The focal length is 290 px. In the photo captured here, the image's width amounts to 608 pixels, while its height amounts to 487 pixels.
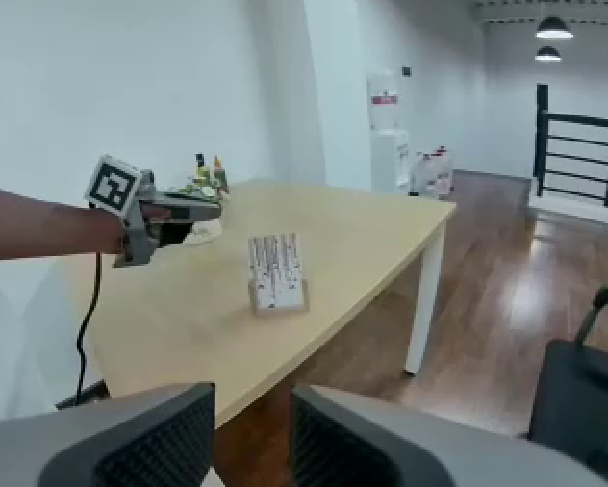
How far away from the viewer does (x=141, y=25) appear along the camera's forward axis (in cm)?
89.0

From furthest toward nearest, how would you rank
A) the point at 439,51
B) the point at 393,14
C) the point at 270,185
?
1. the point at 439,51
2. the point at 393,14
3. the point at 270,185

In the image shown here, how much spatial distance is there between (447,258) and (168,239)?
1.999m

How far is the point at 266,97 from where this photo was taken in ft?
4.764

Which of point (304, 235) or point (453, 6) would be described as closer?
point (304, 235)

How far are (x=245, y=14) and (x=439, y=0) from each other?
3.305 metres

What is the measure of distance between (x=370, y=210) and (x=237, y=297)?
53.3 centimetres

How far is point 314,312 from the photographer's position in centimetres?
48.1

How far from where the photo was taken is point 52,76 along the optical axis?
70.3 centimetres

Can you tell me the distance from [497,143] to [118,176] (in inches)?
232.73

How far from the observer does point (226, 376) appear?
1.196ft

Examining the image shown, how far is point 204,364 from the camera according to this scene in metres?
0.382

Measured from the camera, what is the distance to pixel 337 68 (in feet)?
4.851

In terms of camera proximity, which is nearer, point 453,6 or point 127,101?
point 127,101

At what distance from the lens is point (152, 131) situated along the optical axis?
1043mm

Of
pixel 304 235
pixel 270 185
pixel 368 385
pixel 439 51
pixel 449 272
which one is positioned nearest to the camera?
pixel 304 235

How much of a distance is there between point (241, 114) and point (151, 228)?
3.729ft

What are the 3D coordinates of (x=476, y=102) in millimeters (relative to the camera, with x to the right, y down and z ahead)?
(2933, -2296, 4388)

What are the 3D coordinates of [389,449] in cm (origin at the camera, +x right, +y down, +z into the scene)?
(2.4, 5.3, 6.7)

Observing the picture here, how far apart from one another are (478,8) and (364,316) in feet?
18.910

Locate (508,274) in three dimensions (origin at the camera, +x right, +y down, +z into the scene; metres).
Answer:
(1.358, 0.198, 1.782)

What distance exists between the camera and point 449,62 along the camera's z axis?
3.349 metres

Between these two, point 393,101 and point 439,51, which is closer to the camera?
point 393,101
